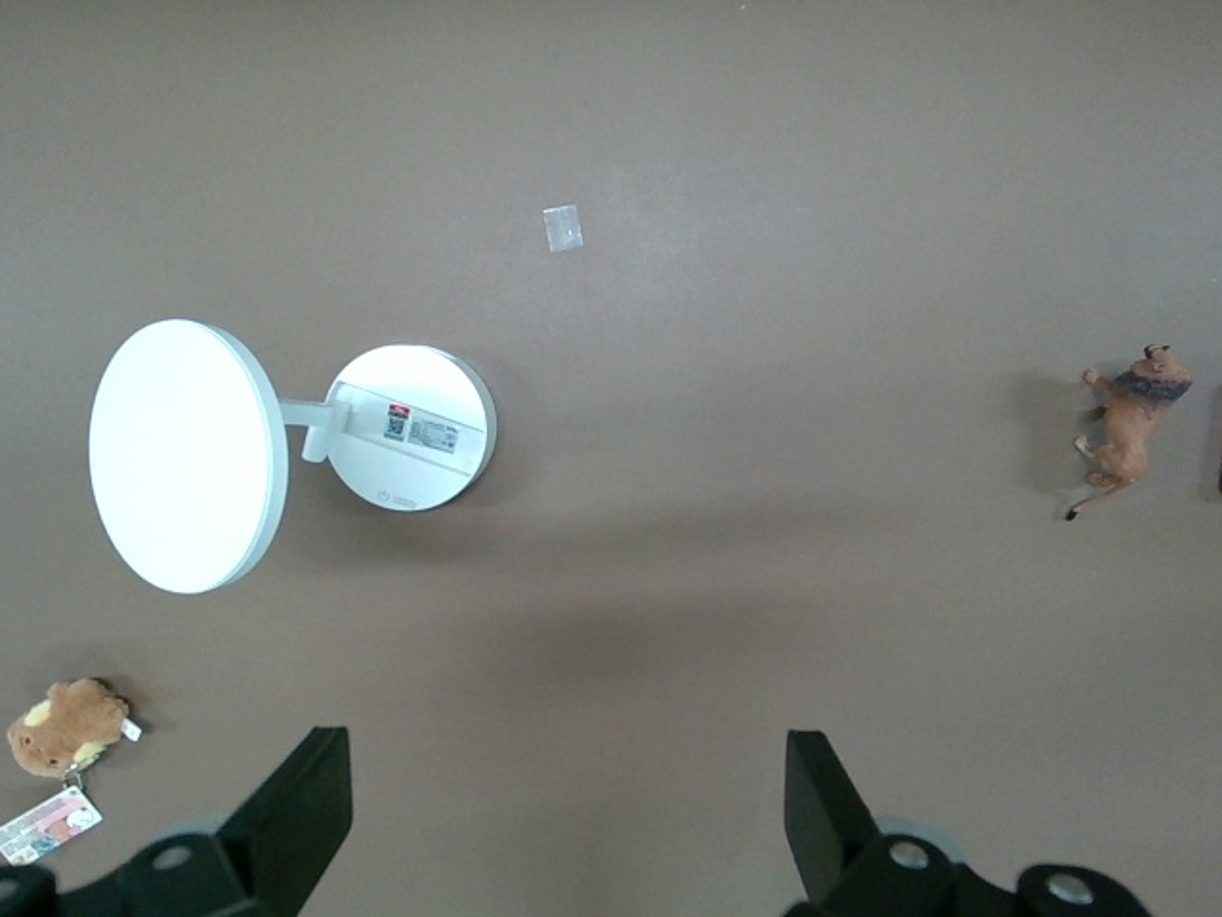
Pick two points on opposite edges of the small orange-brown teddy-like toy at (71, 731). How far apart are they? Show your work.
True span: about 5.9 cm
Endpoints: (45, 699), (94, 760)
Apparent span = sqrt((94 - 45)^2 + (760 - 699)^2) = 78 px
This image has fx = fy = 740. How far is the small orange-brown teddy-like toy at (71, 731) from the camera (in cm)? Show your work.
Distance = focal length * true span / apparent span = 740 * 5.9 / 78 = 56.0 cm
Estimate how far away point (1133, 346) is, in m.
0.531
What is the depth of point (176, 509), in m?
0.310
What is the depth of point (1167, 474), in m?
0.544
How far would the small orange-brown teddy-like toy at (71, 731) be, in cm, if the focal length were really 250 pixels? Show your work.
Distance = focal length * true span / apparent span = 250 * 5.9 / 78 = 18.9 cm
